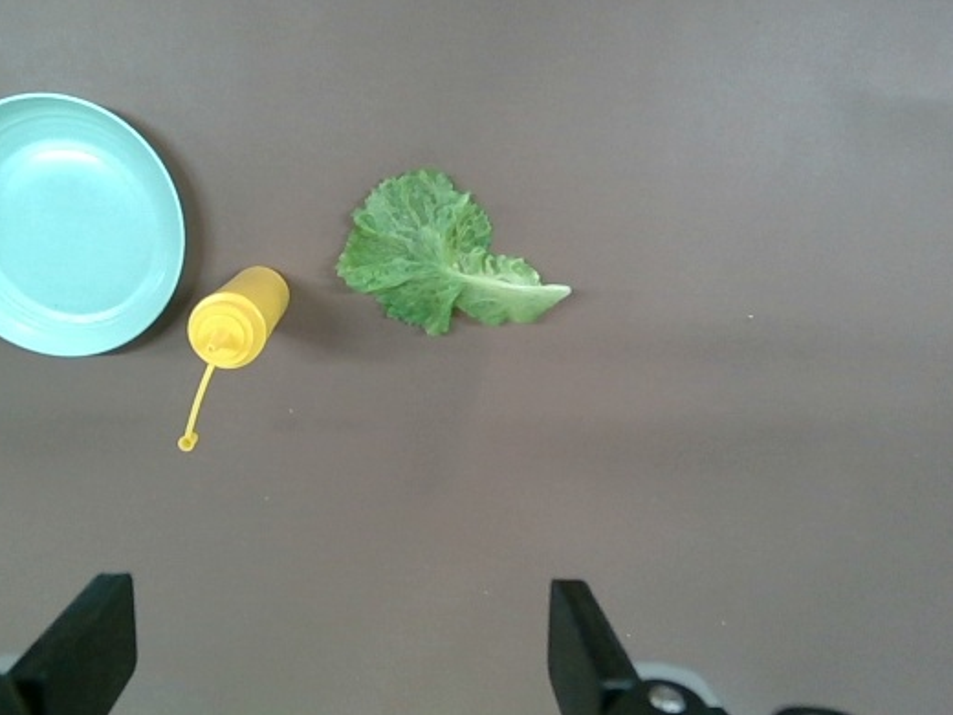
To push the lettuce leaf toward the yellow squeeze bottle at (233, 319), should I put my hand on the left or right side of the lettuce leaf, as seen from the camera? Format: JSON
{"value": "right"}
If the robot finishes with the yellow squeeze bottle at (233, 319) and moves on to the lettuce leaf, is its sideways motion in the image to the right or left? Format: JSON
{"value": "right"}
